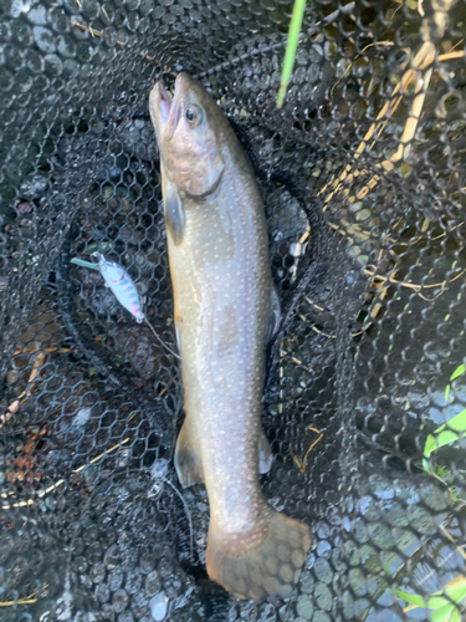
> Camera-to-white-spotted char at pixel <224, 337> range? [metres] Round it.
0.33
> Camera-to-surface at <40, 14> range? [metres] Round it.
0.30
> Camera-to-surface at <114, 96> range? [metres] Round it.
0.33
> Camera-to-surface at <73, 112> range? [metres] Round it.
0.32
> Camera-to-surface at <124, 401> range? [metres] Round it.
0.37
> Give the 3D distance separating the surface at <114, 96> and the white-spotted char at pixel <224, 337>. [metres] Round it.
0.17
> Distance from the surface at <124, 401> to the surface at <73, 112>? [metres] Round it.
0.20
